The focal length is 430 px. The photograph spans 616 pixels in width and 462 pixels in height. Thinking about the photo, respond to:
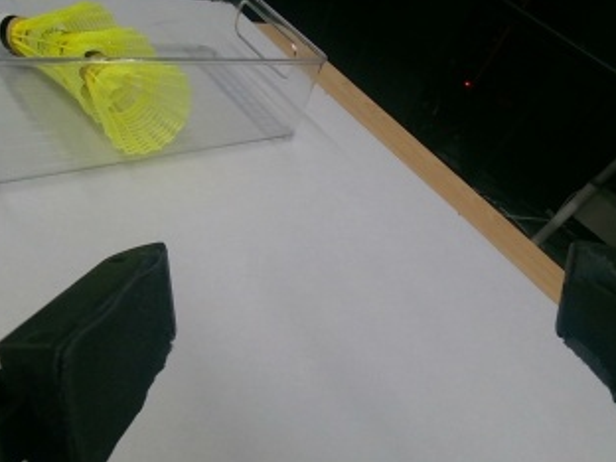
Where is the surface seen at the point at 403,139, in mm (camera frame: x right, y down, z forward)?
(113, -108, 499)

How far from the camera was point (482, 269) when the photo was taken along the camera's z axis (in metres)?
0.35

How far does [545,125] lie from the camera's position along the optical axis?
140.6 centimetres

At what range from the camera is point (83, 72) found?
22.5 cm

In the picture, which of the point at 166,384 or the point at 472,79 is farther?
the point at 472,79

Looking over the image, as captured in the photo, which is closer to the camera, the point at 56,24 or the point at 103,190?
the point at 103,190

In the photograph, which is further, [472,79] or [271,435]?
[472,79]

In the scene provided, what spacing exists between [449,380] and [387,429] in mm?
60

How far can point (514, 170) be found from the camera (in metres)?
1.54

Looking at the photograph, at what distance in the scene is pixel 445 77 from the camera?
1.61 meters

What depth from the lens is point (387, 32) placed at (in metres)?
1.39

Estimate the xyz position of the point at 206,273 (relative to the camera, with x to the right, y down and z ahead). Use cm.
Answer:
(-5.9, 2.5, 25.4)

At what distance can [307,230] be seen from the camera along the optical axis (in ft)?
1.02

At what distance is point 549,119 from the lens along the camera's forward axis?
1392mm

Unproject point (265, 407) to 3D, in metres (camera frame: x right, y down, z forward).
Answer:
(-0.020, 0.087, 0.212)

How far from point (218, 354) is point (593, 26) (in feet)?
5.01

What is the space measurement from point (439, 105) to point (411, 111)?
1.208 feet

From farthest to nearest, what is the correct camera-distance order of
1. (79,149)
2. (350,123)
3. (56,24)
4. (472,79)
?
1. (472,79)
2. (350,123)
3. (56,24)
4. (79,149)

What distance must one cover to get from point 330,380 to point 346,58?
1428 millimetres

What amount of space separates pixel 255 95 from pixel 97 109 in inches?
4.34

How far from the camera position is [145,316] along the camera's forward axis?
77mm

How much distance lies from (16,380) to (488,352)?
0.29m

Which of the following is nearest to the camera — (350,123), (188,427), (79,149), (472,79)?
(188,427)
